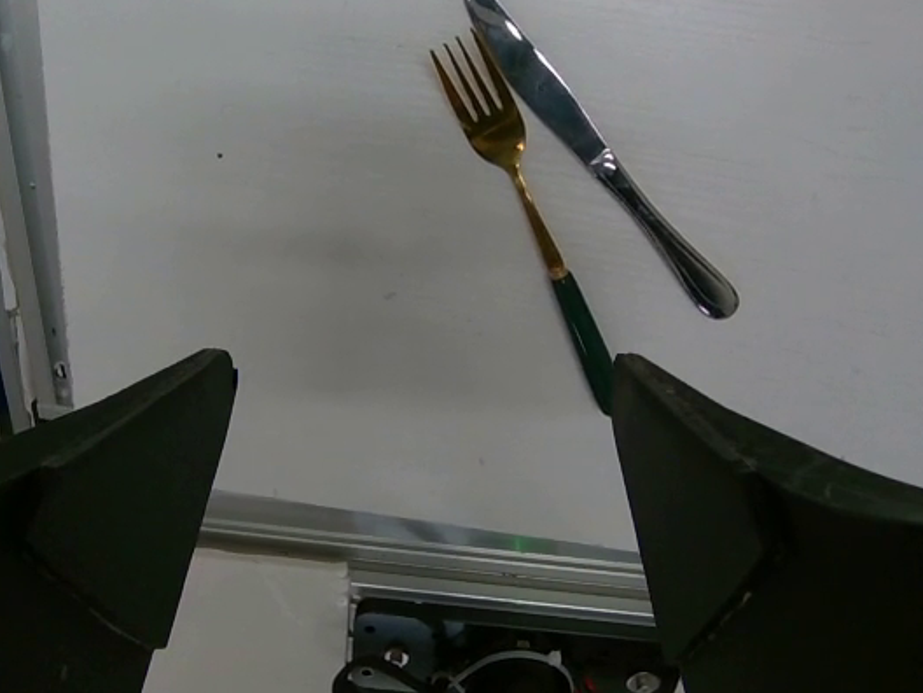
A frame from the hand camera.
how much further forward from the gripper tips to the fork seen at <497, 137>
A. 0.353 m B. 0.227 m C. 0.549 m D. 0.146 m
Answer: D
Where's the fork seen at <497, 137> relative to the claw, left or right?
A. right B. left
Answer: A
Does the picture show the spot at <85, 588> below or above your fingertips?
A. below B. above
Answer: A
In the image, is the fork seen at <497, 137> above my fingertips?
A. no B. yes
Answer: B
